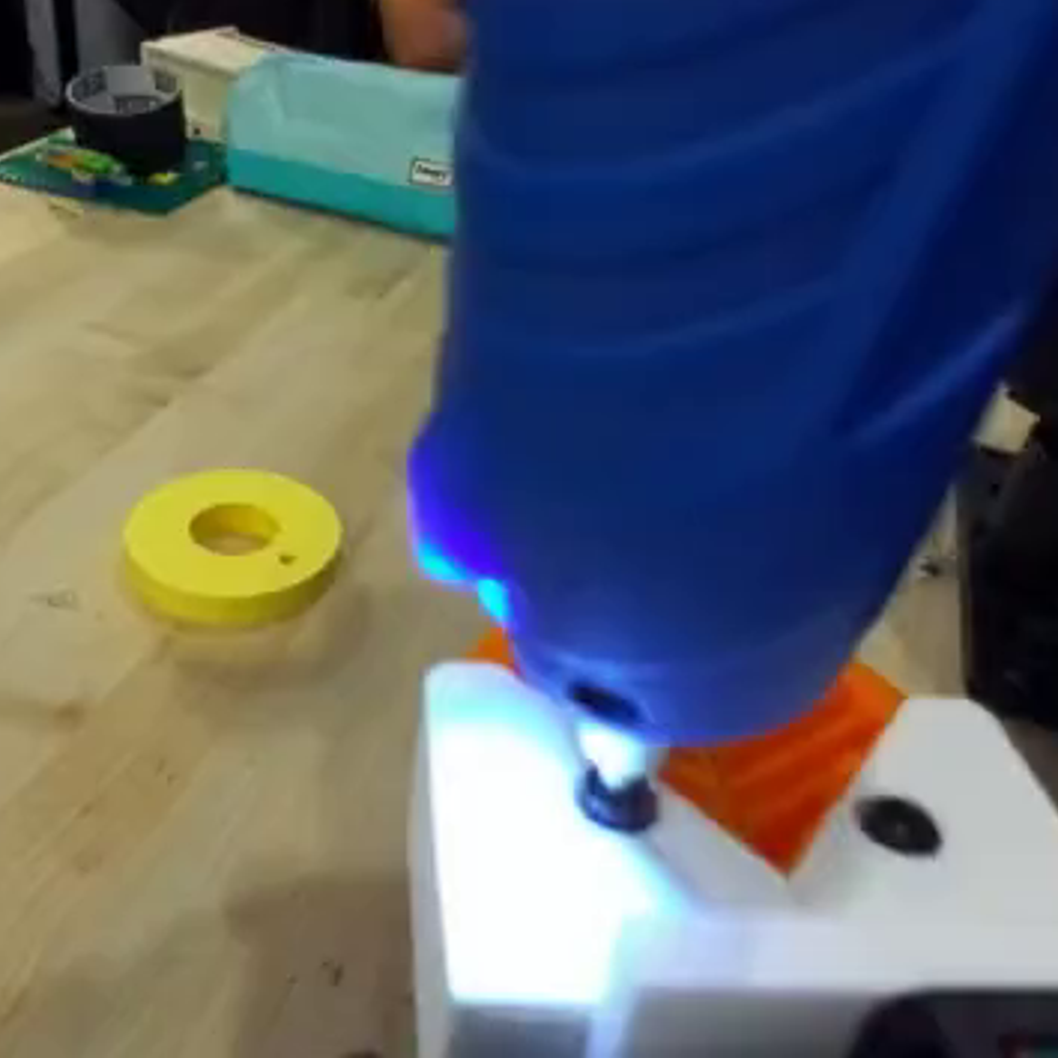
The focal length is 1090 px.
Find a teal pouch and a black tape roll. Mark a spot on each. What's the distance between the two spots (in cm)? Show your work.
Teal pouch: at (339, 127), depth ≈ 77.7 cm
Black tape roll: at (127, 97), depth ≈ 81.4 cm
Offset in the image plane ≈ 16.4 cm
Depth offset = 81.4 - 77.7 = 3.7 cm
Straight-line distance = √(offset in the image plane² + depth offset²) = √(16.4² + 3.7²) = 16.8 cm
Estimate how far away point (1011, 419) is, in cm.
60.5
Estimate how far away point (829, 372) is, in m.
0.092
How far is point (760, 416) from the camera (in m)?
0.096
